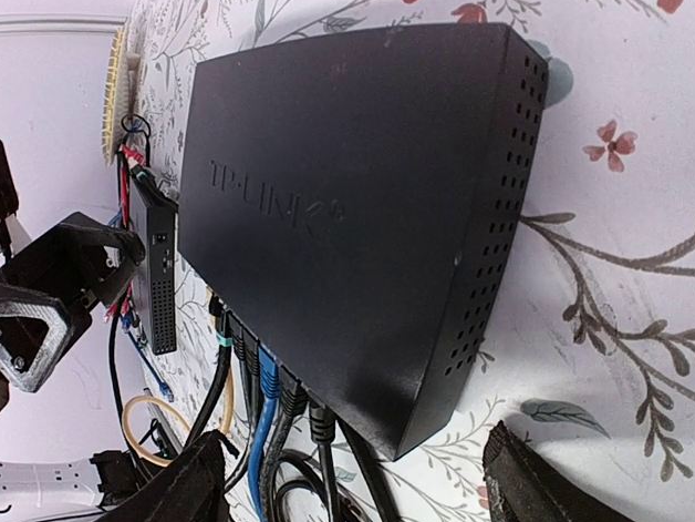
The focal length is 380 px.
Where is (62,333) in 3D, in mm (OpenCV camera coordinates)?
(-131, 33, 138)

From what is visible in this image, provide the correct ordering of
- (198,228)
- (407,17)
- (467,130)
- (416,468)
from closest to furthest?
(467,130), (407,17), (416,468), (198,228)

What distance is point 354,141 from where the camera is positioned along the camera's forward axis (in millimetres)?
84

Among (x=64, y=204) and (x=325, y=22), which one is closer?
(x=325, y=22)

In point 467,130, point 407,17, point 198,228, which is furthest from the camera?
point 198,228

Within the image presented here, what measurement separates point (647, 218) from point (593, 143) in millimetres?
20

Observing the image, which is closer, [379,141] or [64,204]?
[379,141]

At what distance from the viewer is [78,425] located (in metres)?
0.588

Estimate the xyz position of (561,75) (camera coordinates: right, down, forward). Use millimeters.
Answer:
(48, -41, 68)

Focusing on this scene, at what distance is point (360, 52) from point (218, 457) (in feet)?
0.357

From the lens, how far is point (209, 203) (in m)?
0.146

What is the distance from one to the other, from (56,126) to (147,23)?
30.8 cm

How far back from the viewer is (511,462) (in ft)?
0.244

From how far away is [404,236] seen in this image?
2.97 inches

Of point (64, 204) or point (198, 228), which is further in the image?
point (64, 204)

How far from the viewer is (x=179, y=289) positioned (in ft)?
1.018

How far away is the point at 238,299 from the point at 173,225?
7.89 inches

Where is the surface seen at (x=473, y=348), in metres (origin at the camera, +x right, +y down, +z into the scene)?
(0.032, 0.022, 0.090)

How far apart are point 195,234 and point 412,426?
126mm

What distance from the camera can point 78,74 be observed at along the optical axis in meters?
0.523

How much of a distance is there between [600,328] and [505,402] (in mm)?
34

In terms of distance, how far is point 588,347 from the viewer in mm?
72

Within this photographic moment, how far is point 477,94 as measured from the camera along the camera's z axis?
0.060 metres
